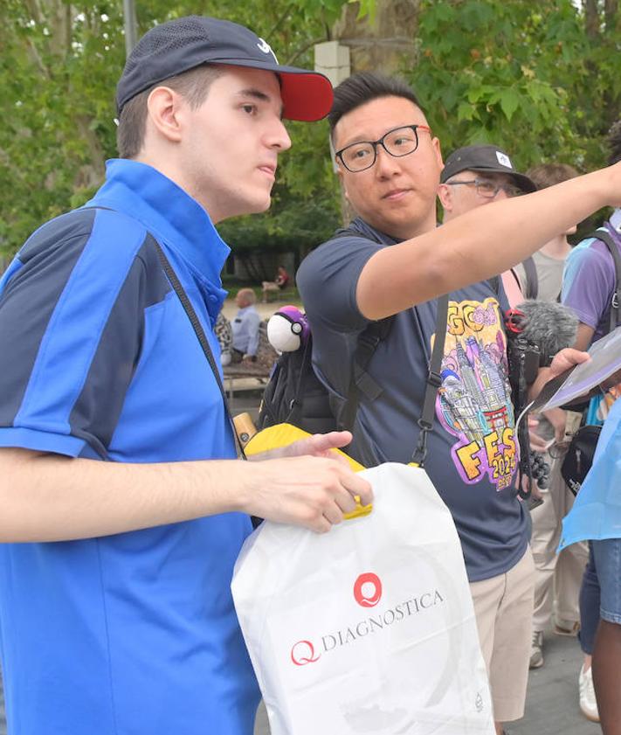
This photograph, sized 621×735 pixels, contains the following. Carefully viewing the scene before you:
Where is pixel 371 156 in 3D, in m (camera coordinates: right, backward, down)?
(0.17, -2.27, -0.58)

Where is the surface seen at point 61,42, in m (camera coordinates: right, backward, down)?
(-3.61, -12.02, -4.71)

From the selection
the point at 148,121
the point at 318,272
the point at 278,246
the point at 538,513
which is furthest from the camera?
the point at 278,246

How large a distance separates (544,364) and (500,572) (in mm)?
688

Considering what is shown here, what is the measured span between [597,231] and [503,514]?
4.21ft

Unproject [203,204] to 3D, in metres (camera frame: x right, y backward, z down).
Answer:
(-0.19, -1.45, -0.29)

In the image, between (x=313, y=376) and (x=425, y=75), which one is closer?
(x=313, y=376)

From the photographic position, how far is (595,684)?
2.72m

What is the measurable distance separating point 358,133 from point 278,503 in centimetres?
137

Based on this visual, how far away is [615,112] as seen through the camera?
13773 mm

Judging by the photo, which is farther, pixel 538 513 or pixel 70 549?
pixel 538 513

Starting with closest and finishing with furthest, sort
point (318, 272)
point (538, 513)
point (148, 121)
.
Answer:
point (148, 121) < point (318, 272) < point (538, 513)

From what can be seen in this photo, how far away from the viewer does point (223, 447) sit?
1.38 metres

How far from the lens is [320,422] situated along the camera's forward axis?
90.7 inches

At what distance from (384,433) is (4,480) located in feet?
3.84

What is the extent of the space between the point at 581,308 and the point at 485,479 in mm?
1098

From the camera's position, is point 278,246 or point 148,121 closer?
point 148,121

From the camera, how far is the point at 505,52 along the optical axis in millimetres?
6258

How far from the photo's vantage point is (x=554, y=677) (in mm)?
3721

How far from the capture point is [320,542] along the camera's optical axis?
1.30 m

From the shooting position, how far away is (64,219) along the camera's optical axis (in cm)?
123

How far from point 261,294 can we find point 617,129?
111 feet

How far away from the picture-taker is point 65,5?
11570 millimetres
